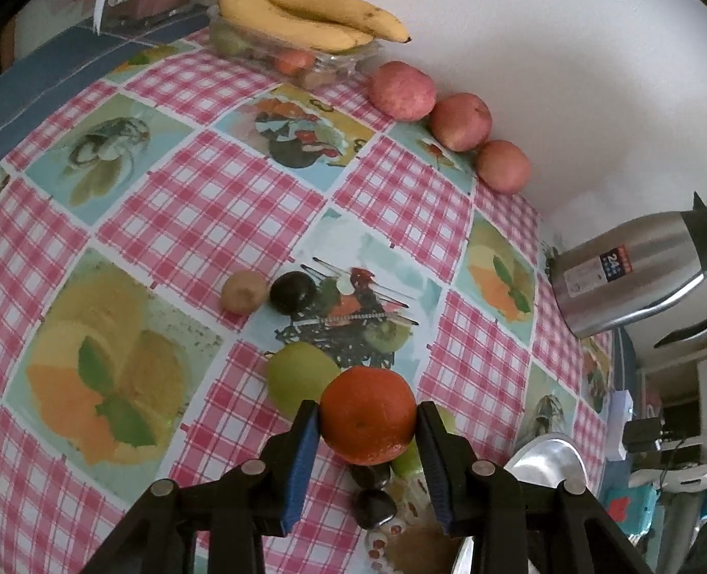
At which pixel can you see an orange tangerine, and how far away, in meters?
(367,414), 0.103 meters

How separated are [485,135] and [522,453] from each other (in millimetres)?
350

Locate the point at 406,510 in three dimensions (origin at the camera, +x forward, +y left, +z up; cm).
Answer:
(17.3, -3.6, -15.3)

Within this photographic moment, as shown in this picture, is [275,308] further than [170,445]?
Yes

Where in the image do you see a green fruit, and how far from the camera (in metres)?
[297,375], 0.147 metres

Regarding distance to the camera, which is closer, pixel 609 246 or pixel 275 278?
pixel 275 278

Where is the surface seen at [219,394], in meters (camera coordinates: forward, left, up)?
(0.157, 0.076, -0.058)

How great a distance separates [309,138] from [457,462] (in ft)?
0.873

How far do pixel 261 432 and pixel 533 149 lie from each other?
1.506ft

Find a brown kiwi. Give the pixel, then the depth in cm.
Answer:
(243,291), 16.6 cm

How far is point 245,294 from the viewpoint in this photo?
0.166 metres

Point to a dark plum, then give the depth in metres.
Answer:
(292, 291), 0.177 metres

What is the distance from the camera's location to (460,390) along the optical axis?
228mm

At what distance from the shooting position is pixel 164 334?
155 mm

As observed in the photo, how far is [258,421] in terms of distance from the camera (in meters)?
0.160

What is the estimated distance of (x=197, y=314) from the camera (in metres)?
0.168

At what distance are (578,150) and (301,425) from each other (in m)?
0.469

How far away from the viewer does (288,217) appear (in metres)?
0.219

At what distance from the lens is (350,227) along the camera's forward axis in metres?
0.239

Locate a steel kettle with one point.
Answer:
[633,273]

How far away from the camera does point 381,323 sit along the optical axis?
219 millimetres
